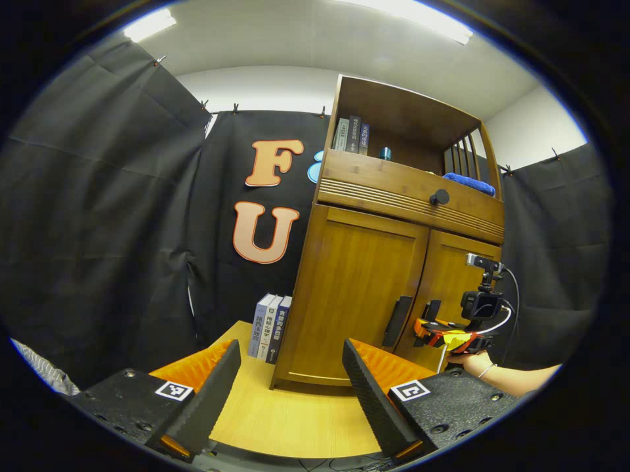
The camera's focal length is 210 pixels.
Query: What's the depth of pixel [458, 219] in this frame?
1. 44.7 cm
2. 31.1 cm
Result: 1
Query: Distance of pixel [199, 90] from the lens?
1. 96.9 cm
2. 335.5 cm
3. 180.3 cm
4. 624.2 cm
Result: 1
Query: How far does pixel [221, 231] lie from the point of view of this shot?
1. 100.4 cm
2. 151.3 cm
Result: 1
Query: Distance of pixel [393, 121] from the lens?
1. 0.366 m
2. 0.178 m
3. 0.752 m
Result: 3
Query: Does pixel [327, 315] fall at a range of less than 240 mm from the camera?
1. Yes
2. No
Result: 2
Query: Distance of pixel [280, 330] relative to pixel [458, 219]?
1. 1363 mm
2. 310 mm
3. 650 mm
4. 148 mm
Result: 3
